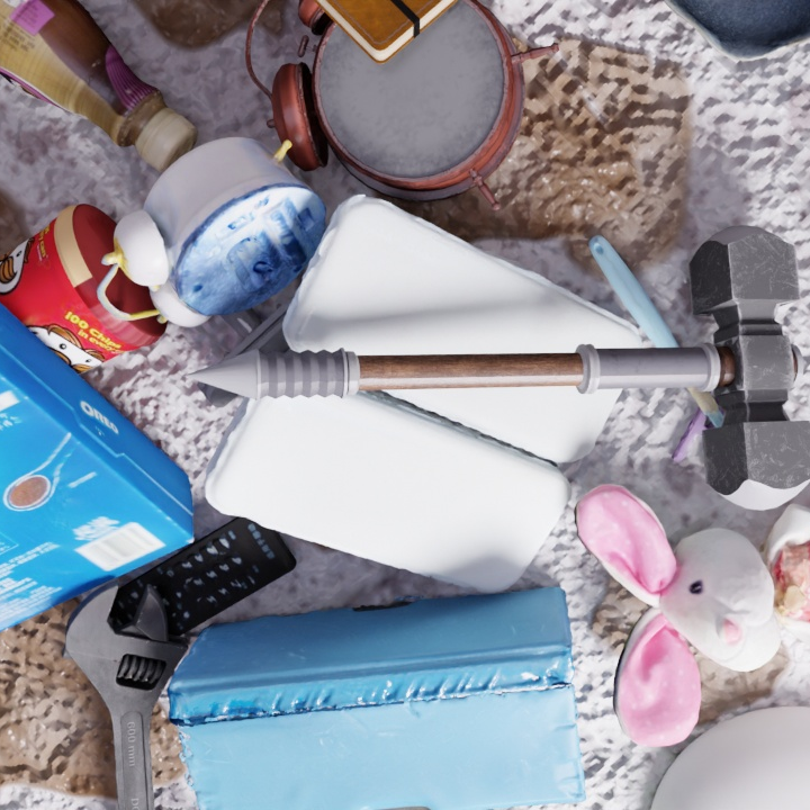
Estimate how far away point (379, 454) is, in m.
0.54
